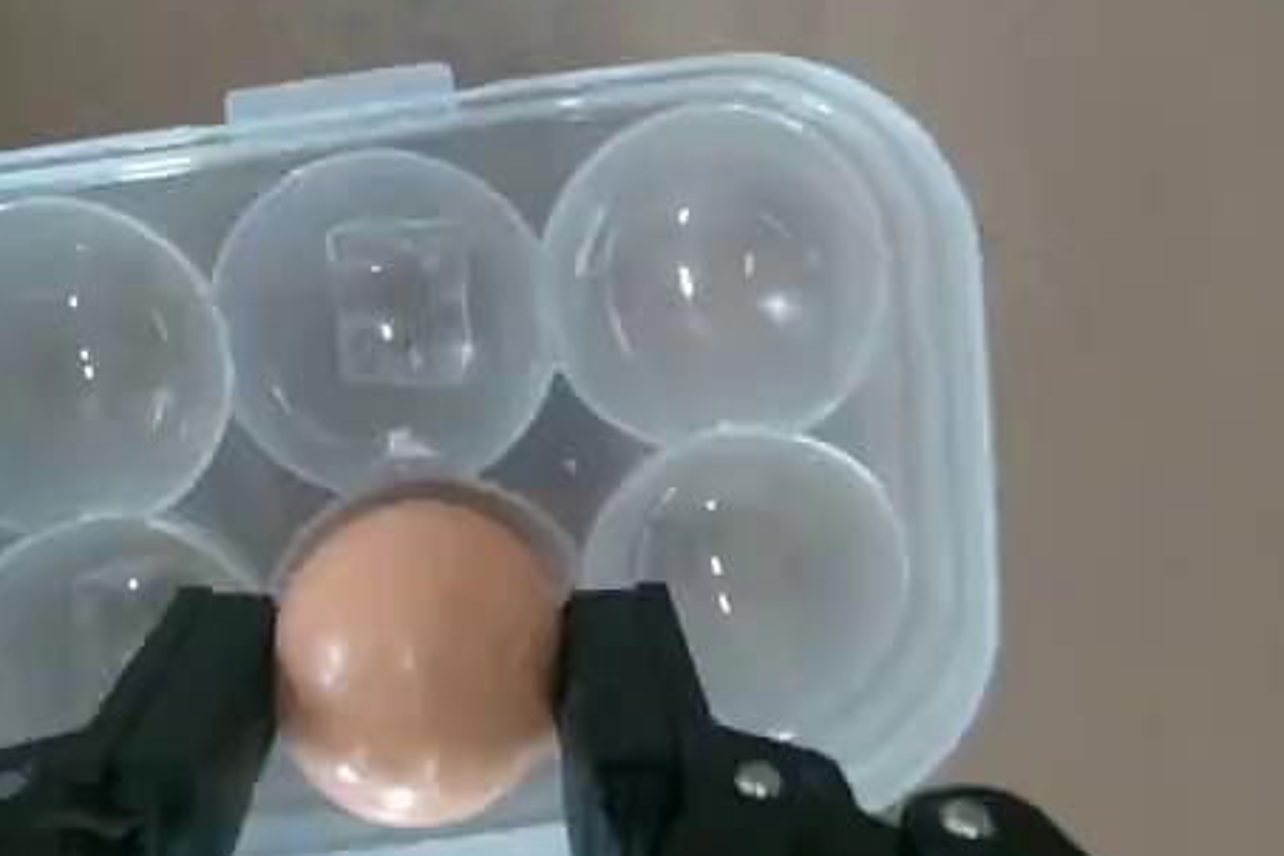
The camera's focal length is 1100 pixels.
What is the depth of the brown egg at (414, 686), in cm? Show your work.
Real span ≈ 3.8 cm
Opposite edges: (405, 826), (428, 493)
Span in the image = √((428 - 405)² + (826 - 493)²) = 334 px
Depth = focal length · real span / span in the image = 1100 · 3.8 / 334 = 12.5 cm
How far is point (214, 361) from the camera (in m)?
0.162
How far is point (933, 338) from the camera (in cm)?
15.1
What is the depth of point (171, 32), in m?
0.178
